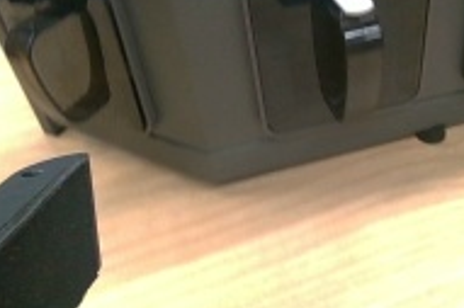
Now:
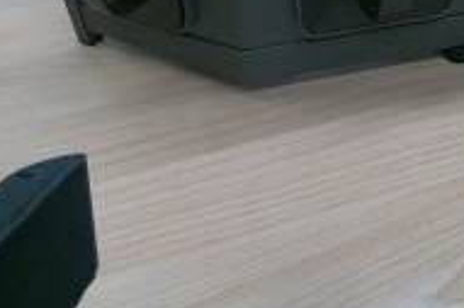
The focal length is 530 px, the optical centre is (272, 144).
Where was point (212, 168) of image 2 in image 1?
[180, 284]
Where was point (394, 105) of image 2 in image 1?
[367, 198]
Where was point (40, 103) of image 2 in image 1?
hidden
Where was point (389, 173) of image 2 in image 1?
[364, 283]
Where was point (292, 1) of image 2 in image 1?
[255, 104]
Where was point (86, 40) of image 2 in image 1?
[50, 130]
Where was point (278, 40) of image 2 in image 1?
[243, 140]
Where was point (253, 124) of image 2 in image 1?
[223, 228]
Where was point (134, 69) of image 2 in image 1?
[100, 163]
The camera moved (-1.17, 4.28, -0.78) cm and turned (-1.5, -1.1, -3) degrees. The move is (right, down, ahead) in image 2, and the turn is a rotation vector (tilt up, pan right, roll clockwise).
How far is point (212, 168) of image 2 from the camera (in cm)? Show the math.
In image 1: (180, 284)
Lens distortion: small
Without the rotation = (180, 284) rotated by (1.5, 1.1, 3) degrees = (184, 264)
Parallax in y = 264 - 168 = 96 px
Pixels from centre = 264 - 144 = 120 px
Depth = (focal length × move down - pixels from centre × move ahead) / parallax = (530 × 4.28 - 120 × (-0.78)) / 96 = (2268.4 - (-93.6)) / 96 = 2362 / 96 = 24.6 cm
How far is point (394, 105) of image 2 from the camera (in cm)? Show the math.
In image 1: (367, 198)
Lens distortion: small
Without the rotation = (367, 198) rotated by (1.5, 1.1, 3) degrees = (375, 189)
Parallax in y = 189 - 105 = 84 px
Pixels from centre = 189 - 144 = 45 px
Depth = (focal length × move down - pixels from centre × move ahead) / parallax = (530 × 4.28 - 45 × (-0.78)) / 84 = (2268.4 - (-35.1)) / 84 = 2303.5 / 84 = 27.4 cm
